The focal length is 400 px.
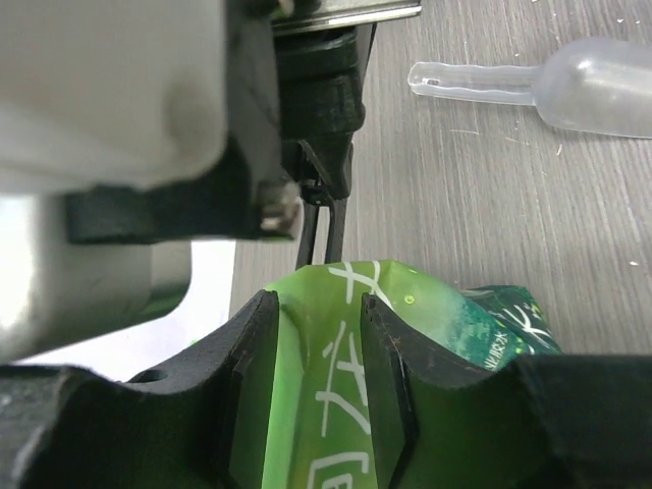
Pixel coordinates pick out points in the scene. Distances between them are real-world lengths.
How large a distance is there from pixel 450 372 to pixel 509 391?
0.108 feet

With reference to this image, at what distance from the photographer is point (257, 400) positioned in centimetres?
9.6

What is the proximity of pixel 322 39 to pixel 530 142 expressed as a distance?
0.943ft

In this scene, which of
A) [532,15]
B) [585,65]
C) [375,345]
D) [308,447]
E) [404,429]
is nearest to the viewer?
[404,429]

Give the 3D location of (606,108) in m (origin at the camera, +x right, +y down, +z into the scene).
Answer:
(0.188, -0.093, 0.265)

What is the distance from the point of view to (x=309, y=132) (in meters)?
0.085

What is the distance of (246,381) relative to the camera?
0.082 meters

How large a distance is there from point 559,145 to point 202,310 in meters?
0.435

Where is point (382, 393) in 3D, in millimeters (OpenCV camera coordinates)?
(12, 33, 89)

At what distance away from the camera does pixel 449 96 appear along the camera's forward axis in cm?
35.7

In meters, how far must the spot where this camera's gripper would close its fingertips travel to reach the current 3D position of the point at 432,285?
0.059

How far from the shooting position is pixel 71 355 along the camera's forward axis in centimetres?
40.6

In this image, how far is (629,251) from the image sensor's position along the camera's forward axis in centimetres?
25.0

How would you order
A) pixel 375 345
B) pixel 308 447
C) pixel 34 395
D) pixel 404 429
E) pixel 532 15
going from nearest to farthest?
pixel 34 395 → pixel 404 429 → pixel 375 345 → pixel 308 447 → pixel 532 15

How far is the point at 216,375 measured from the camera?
0.217 ft

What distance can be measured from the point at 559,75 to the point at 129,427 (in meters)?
0.325

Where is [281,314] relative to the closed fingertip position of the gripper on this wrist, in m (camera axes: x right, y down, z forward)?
(-0.015, 0.009, 0.011)

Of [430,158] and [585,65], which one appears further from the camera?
[430,158]

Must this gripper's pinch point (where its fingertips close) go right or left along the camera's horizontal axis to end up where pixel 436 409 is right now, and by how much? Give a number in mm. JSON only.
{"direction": "right", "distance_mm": 17}

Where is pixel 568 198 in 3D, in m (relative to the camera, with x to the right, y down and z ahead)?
(0.171, -0.034, 0.281)

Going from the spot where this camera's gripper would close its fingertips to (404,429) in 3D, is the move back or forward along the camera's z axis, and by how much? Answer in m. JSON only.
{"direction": "back", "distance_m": 0.083}

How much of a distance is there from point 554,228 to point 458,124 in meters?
0.127

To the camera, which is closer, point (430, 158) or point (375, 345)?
point (375, 345)

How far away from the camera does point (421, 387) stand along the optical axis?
5.7 centimetres

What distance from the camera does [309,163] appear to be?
18.3 centimetres

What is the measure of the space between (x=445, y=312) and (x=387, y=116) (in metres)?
0.286

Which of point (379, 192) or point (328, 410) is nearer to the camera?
point (328, 410)
